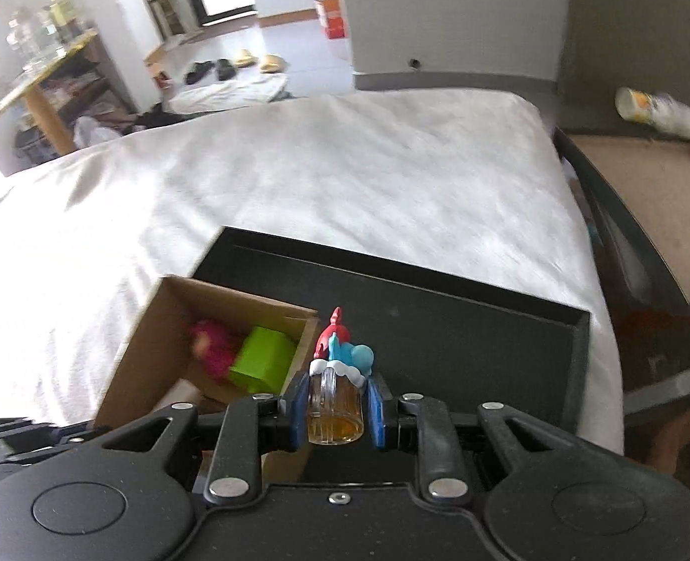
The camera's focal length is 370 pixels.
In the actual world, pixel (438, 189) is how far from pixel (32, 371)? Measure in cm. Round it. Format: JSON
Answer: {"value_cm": 61}
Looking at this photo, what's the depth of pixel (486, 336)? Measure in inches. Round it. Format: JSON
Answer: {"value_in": 13}
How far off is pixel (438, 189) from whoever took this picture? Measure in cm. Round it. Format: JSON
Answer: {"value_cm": 44}
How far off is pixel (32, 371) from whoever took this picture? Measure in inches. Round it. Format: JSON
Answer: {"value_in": 14}
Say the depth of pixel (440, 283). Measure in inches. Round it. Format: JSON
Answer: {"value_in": 14}
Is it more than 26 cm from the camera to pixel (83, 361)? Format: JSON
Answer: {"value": true}
